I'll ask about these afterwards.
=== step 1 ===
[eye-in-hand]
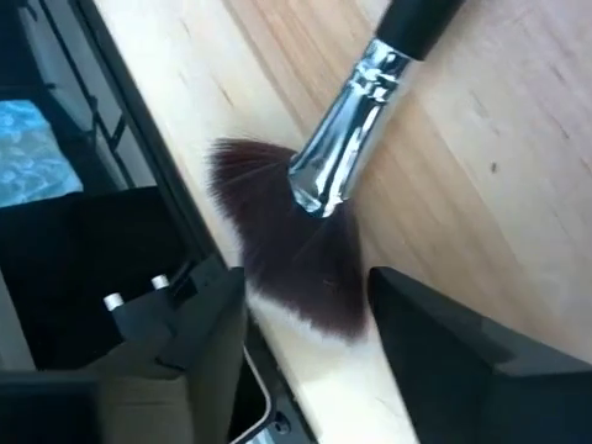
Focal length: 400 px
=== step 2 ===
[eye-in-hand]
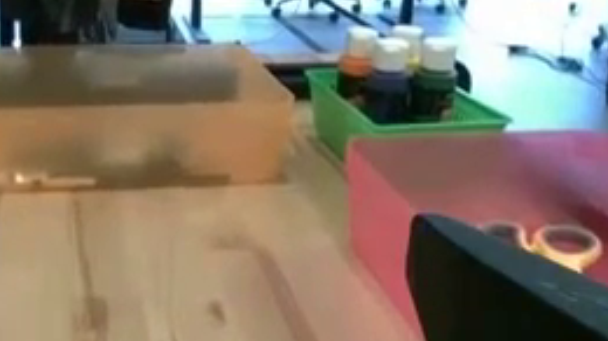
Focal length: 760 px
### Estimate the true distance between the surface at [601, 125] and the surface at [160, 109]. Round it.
The distance is about 338 centimeters.

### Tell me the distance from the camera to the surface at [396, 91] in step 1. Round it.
9 centimeters or so.

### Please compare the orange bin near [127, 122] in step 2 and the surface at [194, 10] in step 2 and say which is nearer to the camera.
The orange bin near [127, 122] in step 2 is in front.

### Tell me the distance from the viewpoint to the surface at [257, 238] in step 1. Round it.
It's roughly 13 centimeters from the lens.

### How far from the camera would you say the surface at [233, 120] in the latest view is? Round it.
Around 56 centimeters.

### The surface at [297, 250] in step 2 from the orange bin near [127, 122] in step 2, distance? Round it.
I get 15 centimeters.

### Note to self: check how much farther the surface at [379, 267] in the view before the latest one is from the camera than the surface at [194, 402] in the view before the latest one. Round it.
Around 5 centimeters, I think.

